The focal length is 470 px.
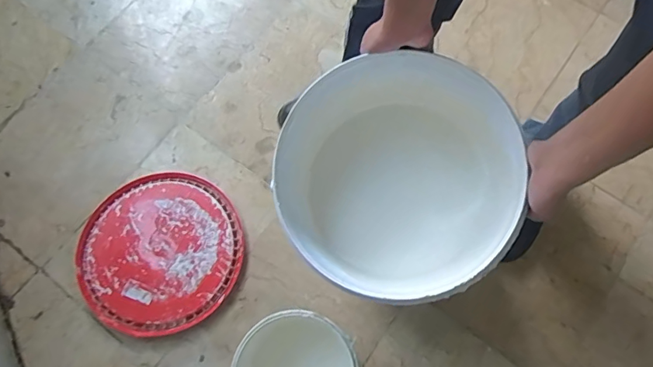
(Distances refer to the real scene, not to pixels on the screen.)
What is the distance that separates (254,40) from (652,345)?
3.335 feet

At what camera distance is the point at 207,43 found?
107.5 centimetres

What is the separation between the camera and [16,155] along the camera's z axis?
957mm

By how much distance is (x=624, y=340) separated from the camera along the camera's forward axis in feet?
2.841

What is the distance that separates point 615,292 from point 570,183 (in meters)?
0.574

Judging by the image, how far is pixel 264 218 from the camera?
0.938 m

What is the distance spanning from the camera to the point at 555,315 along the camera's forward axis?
0.884 metres

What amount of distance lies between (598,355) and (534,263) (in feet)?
0.627

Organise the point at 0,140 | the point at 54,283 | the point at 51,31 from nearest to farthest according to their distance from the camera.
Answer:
the point at 54,283 → the point at 0,140 → the point at 51,31

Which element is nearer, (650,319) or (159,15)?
(650,319)

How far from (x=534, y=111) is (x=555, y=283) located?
377 millimetres

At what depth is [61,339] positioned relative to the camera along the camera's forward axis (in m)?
0.844

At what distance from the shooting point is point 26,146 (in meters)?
0.961

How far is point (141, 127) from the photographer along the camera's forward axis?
3.252 ft

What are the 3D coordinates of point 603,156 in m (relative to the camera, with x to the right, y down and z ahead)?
(0.250, -0.024, 0.423)

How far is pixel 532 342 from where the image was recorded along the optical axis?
0.865 metres

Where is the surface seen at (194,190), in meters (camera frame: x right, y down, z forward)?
(-0.263, 0.015, 0.930)

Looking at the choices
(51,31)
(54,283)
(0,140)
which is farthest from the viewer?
(51,31)

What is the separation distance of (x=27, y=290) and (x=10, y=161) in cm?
26.8

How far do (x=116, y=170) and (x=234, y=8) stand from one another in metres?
0.468

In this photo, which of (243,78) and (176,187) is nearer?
(176,187)

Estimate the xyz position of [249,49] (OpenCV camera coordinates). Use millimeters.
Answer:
(-177, -307, 1069)

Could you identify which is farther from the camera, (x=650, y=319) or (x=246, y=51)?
(x=246, y=51)
